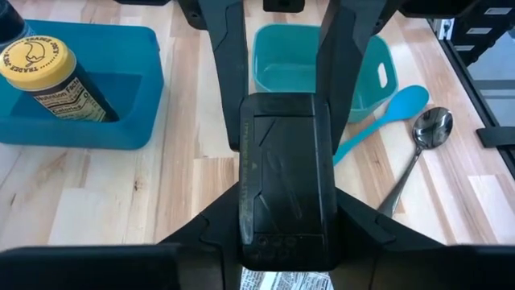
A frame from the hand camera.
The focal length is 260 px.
In the image, the sideways direction away from the yellow-lidded jar for the gripper is right.
Direction to move the gripper sideways, toward the blue tray near (122, 68): left.
depth from camera, the blue tray near (122, 68) vs the yellow-lidded jar: farther
